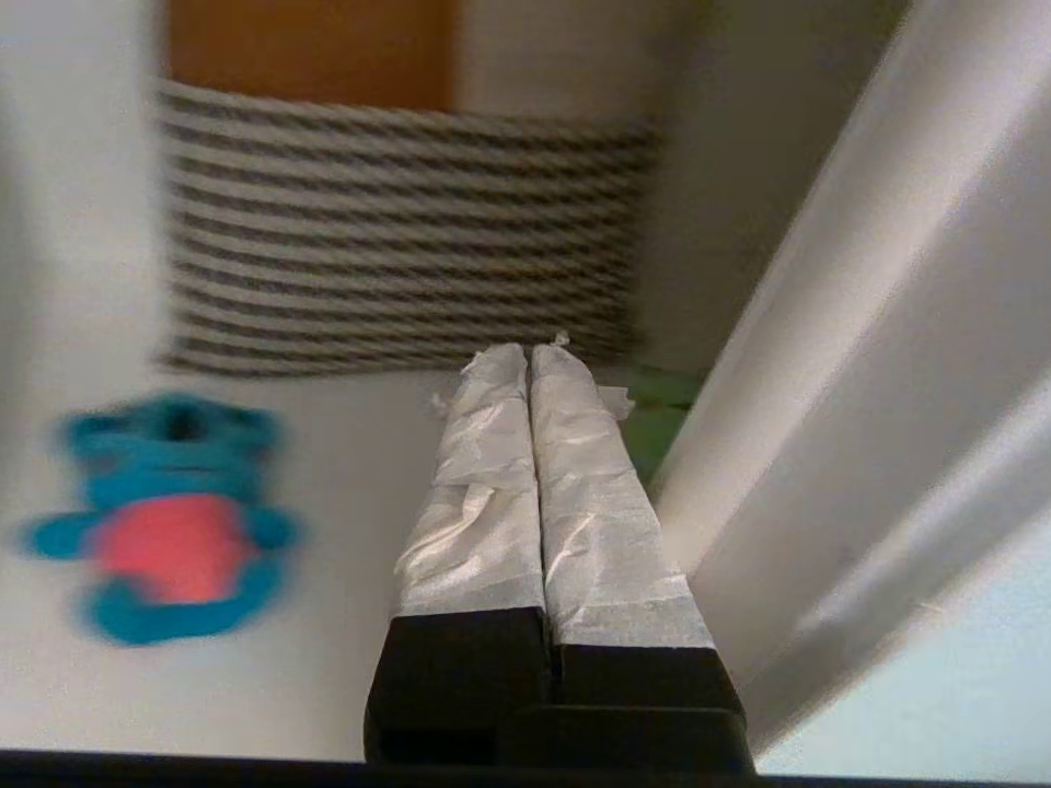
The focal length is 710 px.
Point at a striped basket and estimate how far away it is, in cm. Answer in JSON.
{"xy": [408, 234], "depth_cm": 57.1}
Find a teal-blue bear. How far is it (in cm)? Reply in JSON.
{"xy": [172, 520], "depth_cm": 43.8}
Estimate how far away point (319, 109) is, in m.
0.519
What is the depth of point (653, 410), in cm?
54.9
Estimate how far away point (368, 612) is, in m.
0.462
